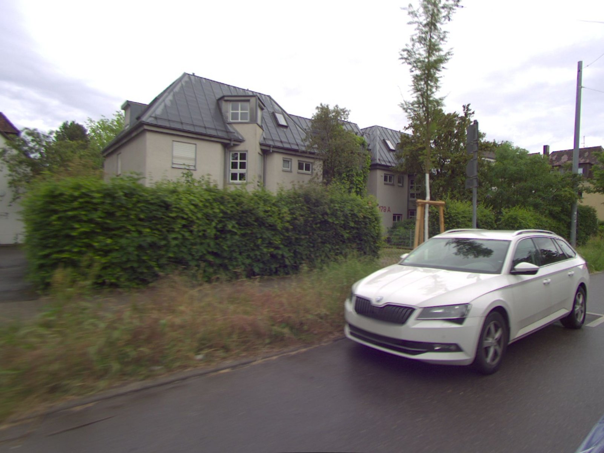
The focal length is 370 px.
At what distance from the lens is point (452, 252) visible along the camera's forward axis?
19.9ft

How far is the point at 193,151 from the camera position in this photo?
19.2 metres

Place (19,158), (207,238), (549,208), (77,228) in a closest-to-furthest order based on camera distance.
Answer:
(77,228) < (207,238) < (19,158) < (549,208)

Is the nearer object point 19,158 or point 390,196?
point 19,158

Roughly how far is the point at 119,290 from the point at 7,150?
18585mm

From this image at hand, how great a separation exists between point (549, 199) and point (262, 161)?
54.4 feet

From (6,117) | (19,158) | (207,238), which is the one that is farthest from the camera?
(6,117)

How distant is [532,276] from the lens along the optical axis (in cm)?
446

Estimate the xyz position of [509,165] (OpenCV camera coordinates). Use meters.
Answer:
(12.48, -3.50, 21.88)

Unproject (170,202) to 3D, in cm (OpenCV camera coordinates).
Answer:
(-270, -48, 790)

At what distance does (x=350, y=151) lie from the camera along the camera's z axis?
19892mm

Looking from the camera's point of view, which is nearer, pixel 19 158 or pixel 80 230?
pixel 80 230

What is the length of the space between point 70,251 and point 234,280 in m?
3.30

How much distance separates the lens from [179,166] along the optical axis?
18744 millimetres

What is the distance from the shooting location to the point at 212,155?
19.7 meters

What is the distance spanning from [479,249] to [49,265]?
783cm

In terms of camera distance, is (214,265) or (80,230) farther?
(214,265)

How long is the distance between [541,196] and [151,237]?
21.1 meters

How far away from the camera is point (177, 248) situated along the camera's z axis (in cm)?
794

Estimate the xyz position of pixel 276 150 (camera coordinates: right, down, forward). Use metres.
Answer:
(-1.47, -4.27, 22.04)

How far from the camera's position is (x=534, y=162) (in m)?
22.6

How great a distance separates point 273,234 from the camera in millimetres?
9500

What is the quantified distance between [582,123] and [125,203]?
24925mm
